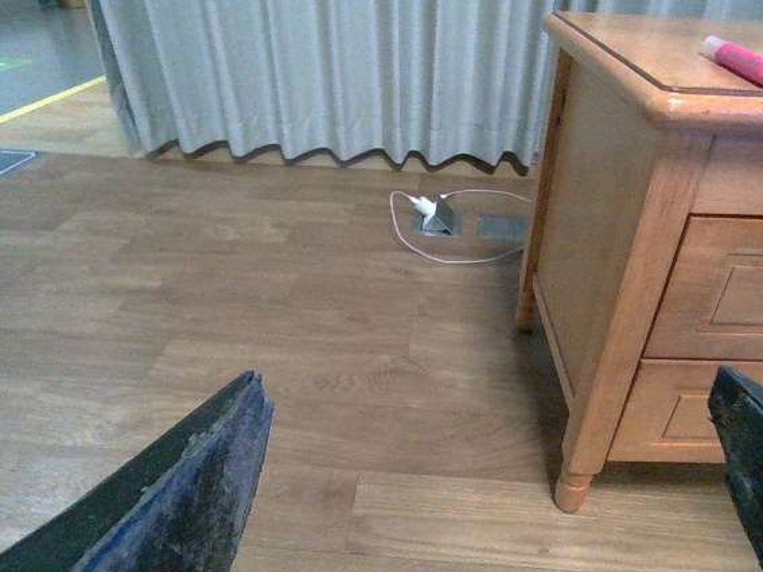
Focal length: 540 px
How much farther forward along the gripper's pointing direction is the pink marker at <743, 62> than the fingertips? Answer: Still 34.6 centimeters.
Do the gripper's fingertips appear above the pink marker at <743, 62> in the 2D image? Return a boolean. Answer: False.
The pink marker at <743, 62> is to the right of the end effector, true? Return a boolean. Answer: true
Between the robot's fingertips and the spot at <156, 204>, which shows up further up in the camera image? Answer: The spot at <156, 204> is further up in the camera image.
